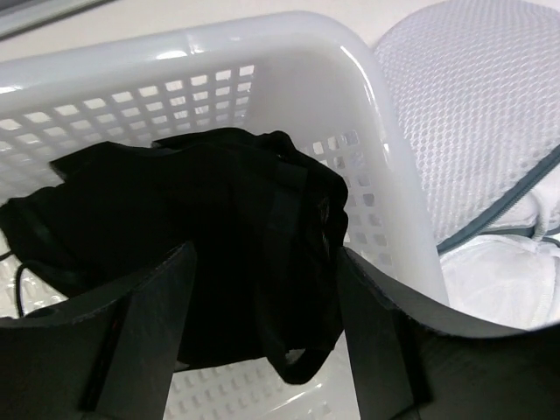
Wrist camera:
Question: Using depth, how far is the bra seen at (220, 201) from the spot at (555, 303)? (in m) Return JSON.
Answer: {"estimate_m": 0.304}

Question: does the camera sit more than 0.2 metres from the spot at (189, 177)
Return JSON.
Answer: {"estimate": false}

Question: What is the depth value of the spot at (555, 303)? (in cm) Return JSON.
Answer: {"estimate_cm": 29.0}

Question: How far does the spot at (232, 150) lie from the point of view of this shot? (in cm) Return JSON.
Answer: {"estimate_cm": 15.9}

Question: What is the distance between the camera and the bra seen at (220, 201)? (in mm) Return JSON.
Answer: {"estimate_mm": 164}

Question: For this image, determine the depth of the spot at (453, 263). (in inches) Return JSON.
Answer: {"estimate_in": 9.1}

